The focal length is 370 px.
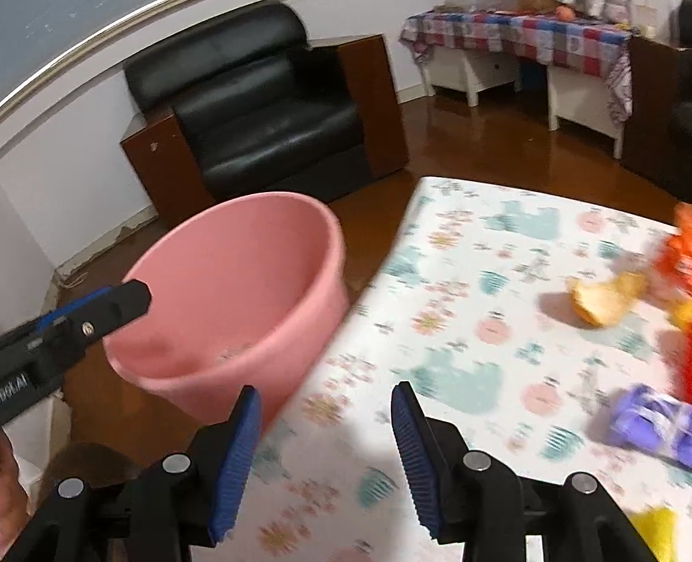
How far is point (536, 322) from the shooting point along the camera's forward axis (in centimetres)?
22.2

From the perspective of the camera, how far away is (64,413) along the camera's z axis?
33.91 inches

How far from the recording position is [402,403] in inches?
4.10

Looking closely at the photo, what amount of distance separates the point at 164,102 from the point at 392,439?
153.0 centimetres

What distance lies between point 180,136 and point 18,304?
107.2 centimetres

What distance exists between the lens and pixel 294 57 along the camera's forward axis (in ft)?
4.227

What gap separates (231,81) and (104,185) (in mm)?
813

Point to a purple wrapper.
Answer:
(674, 431)

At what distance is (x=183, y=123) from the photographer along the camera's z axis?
1246 millimetres

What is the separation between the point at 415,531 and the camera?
15.1cm

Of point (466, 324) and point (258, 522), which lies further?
point (466, 324)

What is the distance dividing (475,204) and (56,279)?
2.018 meters

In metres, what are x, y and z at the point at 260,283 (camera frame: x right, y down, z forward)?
(-0.098, 0.002, 0.415)

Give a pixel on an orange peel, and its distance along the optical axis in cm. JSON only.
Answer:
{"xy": [605, 298], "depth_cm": 20.1}

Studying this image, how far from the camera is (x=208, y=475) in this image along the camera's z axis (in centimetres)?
7.0

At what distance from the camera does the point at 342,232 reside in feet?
3.845

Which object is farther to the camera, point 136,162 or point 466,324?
point 136,162

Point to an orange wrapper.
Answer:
(686, 254)

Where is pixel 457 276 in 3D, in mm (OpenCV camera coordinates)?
(83, -4, 268)

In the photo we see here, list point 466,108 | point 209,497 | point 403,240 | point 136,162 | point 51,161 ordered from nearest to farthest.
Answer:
point 209,497, point 403,240, point 136,162, point 51,161, point 466,108
